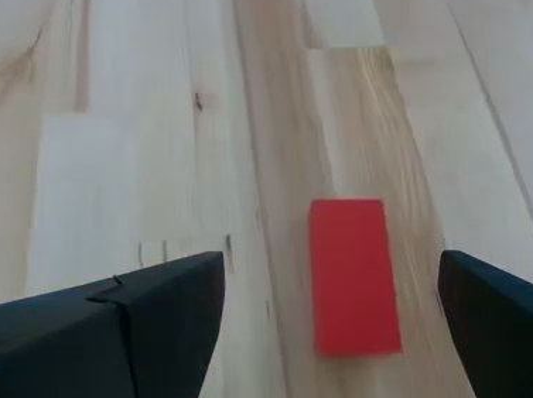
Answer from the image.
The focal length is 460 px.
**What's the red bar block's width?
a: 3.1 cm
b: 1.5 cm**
a

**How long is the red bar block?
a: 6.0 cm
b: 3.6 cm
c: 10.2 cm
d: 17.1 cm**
a

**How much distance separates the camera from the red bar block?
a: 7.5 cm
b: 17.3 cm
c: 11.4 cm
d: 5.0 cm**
b

